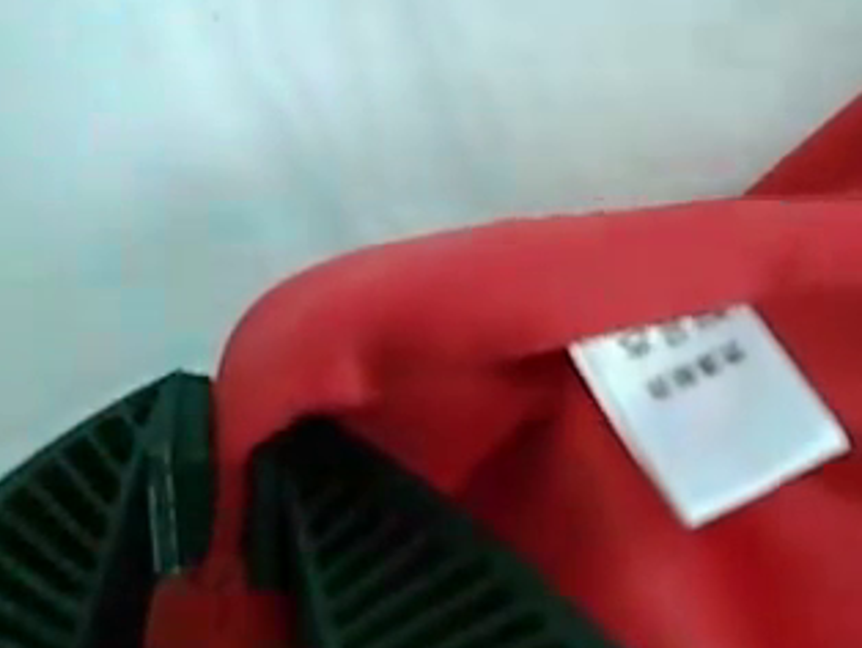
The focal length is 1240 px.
is the white label over 4 cm wide
True or false?
False

